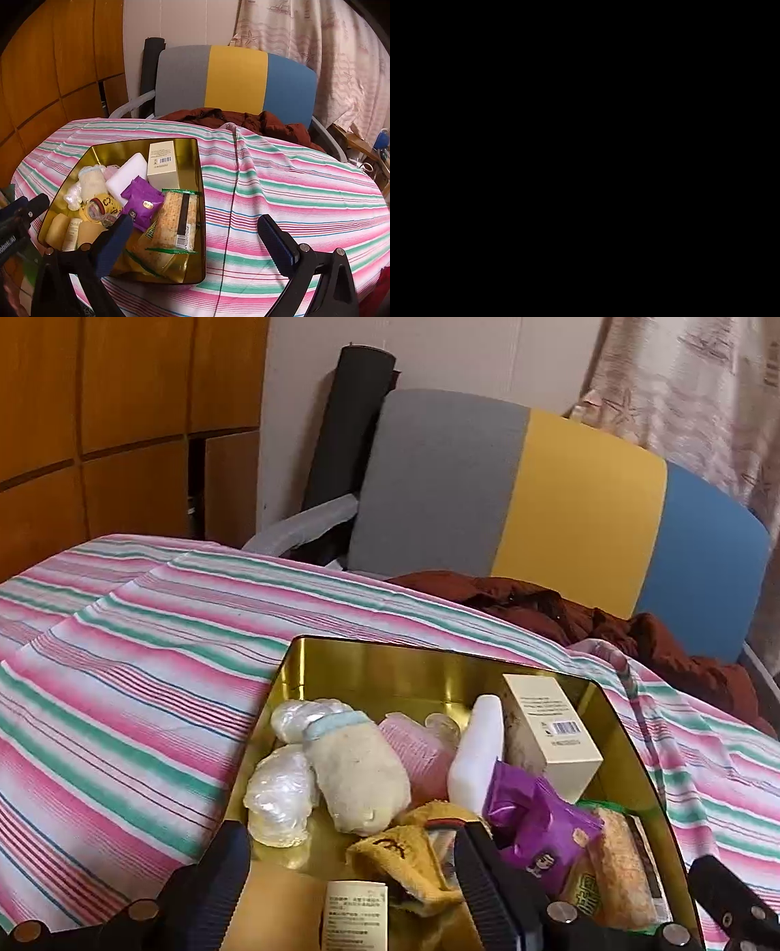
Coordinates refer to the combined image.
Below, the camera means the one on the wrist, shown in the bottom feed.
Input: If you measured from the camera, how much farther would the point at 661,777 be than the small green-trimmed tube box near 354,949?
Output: About 179 millimeters
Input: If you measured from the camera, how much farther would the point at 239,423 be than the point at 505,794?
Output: About 973 millimeters
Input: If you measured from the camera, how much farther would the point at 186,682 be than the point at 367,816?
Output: About 128 millimeters
